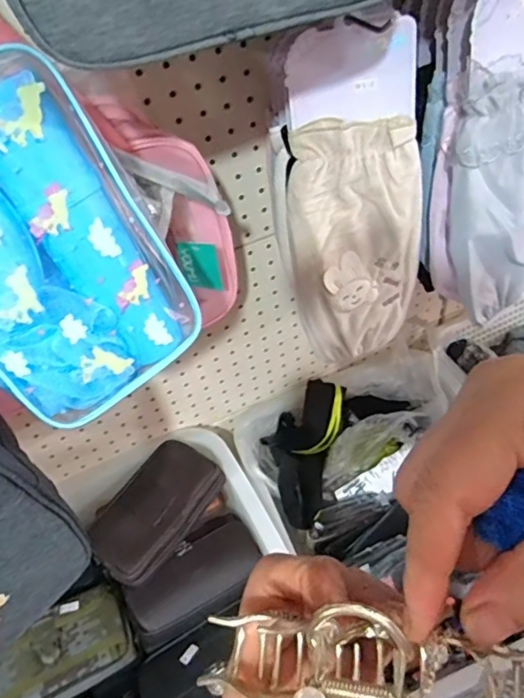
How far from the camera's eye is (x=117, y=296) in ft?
1.17

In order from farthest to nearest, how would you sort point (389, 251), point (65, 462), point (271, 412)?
point (271, 412) > point (65, 462) > point (389, 251)

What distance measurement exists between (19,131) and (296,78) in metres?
0.24

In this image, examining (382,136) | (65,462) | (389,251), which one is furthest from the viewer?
(65,462)

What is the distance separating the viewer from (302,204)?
49.8 cm

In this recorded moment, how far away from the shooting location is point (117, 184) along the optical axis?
13.35 inches

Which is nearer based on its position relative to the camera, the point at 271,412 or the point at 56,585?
the point at 56,585

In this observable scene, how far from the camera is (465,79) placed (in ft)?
1.55

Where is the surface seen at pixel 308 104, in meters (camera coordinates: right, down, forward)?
(0.040, -0.206, 0.462)

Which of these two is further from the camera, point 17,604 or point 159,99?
point 159,99

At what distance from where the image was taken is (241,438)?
808mm

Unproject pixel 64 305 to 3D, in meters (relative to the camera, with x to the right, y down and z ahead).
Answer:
(-0.124, -0.027, 0.345)

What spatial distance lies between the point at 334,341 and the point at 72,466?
16.41 inches

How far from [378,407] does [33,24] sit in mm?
668

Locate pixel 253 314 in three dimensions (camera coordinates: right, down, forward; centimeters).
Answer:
(-1.1, -4.5, 71.4)

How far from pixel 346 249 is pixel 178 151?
0.614 feet

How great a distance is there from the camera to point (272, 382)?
828 mm

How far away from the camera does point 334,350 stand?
60.3 cm

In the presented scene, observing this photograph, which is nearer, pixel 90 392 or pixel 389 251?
pixel 90 392

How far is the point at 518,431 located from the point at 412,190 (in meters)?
0.41

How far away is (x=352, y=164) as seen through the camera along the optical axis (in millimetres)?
490

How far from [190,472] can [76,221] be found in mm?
471

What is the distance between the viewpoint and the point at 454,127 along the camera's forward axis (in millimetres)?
509
